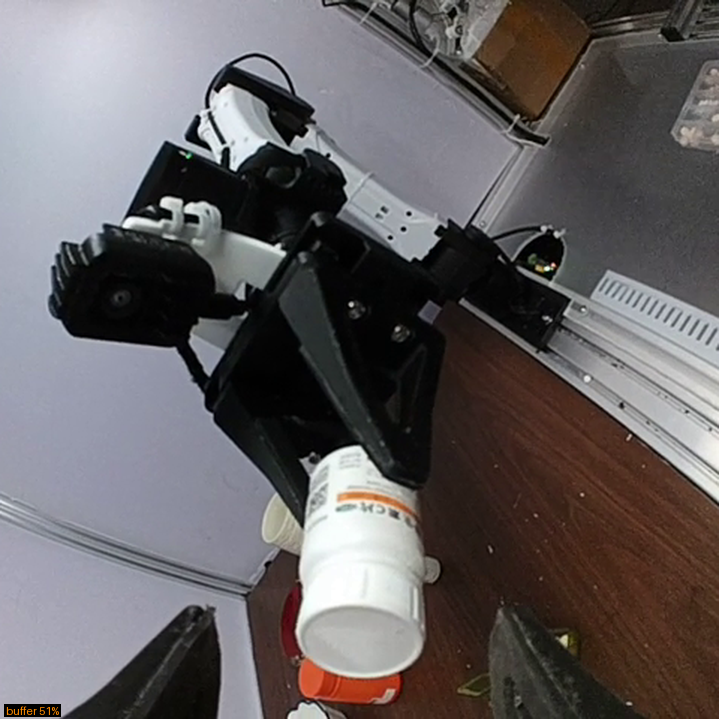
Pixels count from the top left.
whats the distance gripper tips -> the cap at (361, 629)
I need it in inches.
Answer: 0.4 in
